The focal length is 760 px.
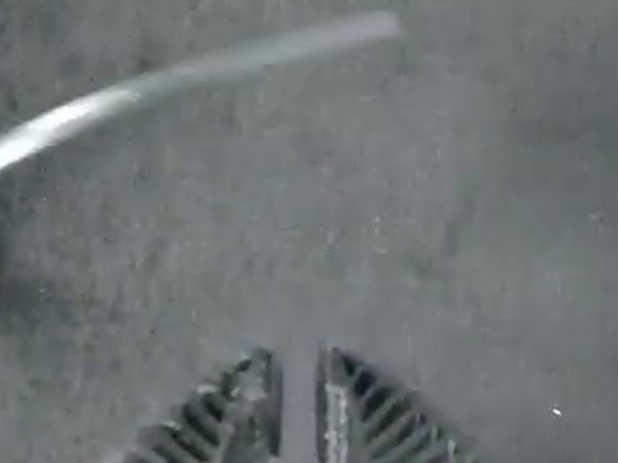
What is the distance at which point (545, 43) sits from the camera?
0.715 feet

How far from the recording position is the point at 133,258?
224mm

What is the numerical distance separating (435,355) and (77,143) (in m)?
0.12

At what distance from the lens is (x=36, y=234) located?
0.22 meters

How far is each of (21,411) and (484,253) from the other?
5.66 inches

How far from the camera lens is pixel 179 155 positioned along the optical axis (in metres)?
0.22

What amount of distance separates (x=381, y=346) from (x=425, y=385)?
0.02m

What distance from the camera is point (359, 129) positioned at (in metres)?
0.22

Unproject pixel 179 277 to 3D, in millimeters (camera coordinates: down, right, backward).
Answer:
(13, -38, -224)

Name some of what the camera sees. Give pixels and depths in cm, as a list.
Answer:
- black cloth (617, 129): 22.0 cm

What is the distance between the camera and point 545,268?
0.22 meters

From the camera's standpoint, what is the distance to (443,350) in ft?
0.74

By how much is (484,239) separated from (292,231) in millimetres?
57

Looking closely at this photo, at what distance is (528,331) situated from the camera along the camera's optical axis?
225 mm

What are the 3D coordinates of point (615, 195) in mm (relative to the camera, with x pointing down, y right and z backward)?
(-11, 90, -222)
